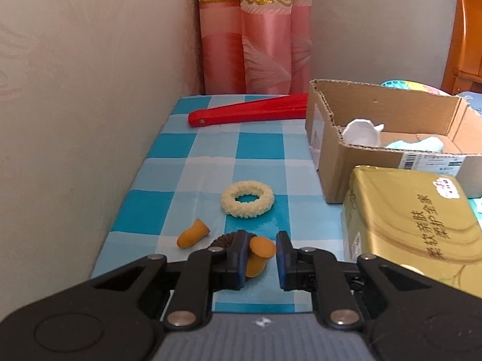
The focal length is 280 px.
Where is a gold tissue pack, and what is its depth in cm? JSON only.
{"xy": [413, 219], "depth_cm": 15.5}
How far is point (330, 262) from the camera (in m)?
0.091
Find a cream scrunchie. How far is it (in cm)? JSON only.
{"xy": [261, 206], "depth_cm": 23.8}
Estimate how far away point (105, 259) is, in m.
0.199
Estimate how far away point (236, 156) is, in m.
0.313
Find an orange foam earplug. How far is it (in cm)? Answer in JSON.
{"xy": [199, 229], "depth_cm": 21.4}
